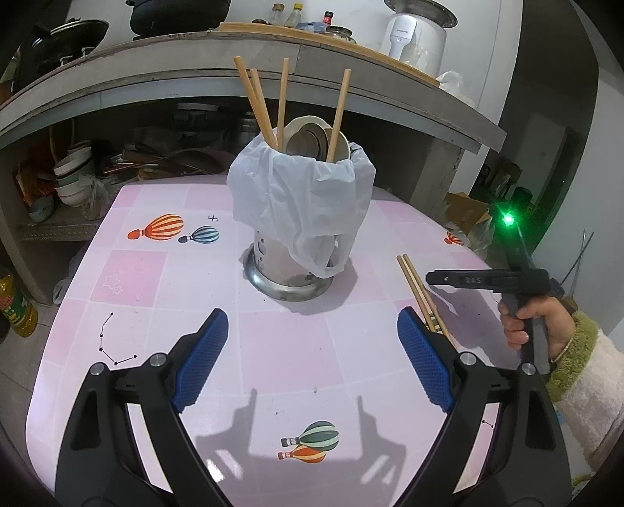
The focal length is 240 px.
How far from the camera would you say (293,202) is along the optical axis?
19.0 centimetres

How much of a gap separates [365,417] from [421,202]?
1.923ft

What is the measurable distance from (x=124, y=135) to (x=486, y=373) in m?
1.013

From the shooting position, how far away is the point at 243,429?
151mm

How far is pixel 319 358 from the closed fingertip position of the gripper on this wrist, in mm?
123

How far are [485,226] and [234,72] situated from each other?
4.774 feet

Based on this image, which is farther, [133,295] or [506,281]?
[133,295]

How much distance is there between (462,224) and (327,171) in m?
1.129

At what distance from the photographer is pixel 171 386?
0.061 metres

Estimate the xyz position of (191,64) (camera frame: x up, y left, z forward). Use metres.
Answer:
(0.281, 0.187, 0.249)

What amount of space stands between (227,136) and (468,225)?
118.9 centimetres

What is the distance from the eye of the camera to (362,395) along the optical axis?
0.199m

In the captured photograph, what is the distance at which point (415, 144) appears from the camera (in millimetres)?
566

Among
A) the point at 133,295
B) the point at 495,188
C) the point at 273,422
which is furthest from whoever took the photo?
the point at 495,188

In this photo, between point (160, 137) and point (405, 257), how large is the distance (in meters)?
0.777

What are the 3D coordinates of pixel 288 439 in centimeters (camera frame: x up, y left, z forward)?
(-16.0, 2.1, 15.2)

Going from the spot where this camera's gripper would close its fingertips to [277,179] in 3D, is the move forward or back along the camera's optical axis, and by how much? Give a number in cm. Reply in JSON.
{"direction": "forward", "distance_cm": 5.8}

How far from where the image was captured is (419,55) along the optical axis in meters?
0.423

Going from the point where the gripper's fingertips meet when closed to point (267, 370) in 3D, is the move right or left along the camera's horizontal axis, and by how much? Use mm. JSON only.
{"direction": "left", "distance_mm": 43}

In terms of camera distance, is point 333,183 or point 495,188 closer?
point 333,183

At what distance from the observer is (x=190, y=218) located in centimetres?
34.7

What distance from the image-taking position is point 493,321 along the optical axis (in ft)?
1.007

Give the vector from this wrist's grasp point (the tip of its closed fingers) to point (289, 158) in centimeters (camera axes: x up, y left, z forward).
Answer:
(10.6, 1.9, 5.1)

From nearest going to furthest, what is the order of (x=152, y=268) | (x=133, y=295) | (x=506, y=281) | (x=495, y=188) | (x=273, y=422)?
(x=273, y=422) → (x=506, y=281) → (x=133, y=295) → (x=152, y=268) → (x=495, y=188)

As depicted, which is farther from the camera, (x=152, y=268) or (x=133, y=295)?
(x=152, y=268)

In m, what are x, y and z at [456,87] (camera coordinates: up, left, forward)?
(0.435, -0.388, 0.456)

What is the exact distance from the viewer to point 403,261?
37.7cm
